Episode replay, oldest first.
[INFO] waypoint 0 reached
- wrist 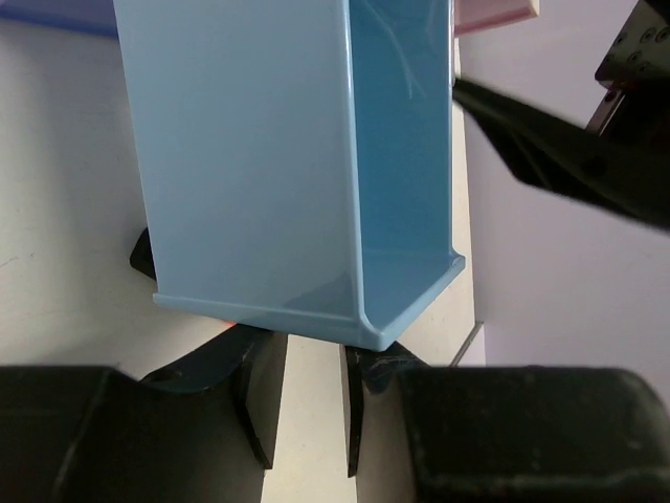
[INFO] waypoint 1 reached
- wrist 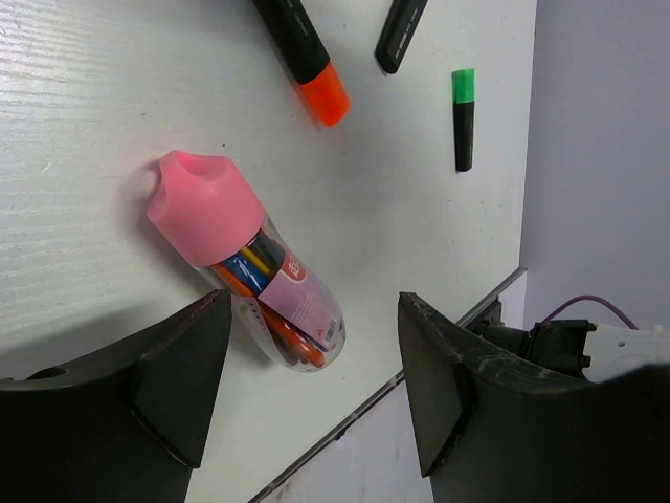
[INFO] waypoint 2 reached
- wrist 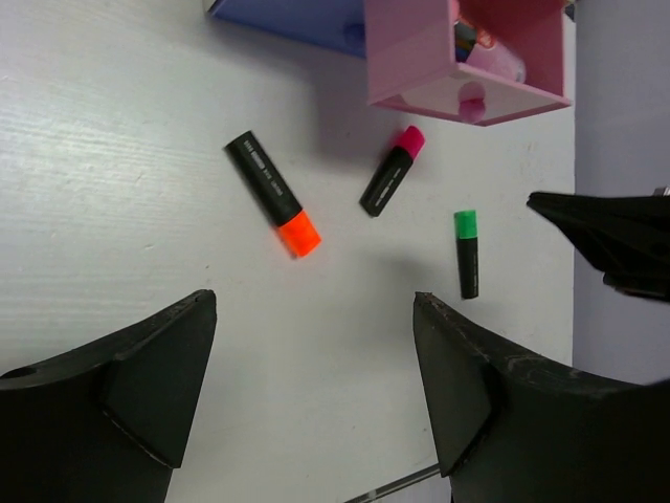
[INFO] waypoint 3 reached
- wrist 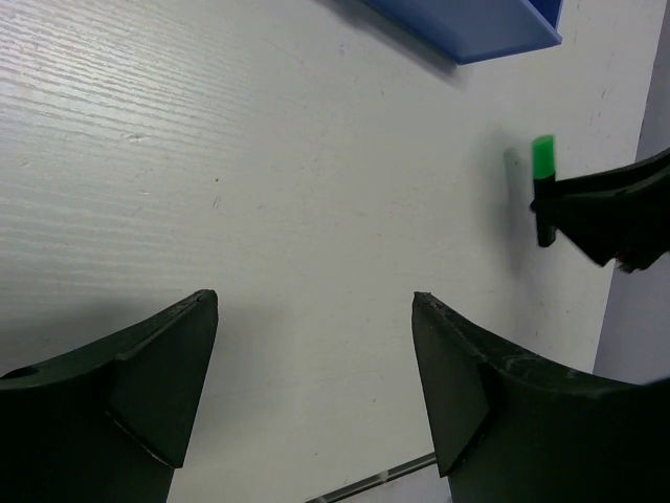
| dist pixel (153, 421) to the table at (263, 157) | 163 mm. |
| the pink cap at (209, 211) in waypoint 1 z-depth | 161 mm. |
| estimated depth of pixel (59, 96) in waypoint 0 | 173 mm. |
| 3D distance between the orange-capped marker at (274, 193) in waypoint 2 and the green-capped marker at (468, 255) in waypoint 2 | 267 mm. |
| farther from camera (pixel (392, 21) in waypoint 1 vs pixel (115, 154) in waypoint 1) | Pixel (392, 21) in waypoint 1. |
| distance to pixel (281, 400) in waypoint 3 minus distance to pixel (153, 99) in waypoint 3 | 74 mm. |
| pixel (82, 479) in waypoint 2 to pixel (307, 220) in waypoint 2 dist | 272 mm. |
